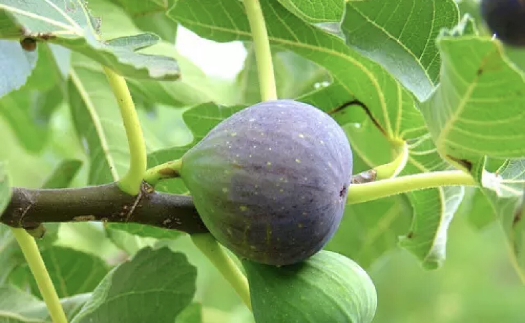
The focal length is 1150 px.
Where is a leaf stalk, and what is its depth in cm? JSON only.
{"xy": [131, 134], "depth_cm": 34.4}
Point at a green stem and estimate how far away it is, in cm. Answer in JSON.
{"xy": [406, 185], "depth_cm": 35.9}
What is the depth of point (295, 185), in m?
0.329
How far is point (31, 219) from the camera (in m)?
0.355
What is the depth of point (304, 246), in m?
0.340
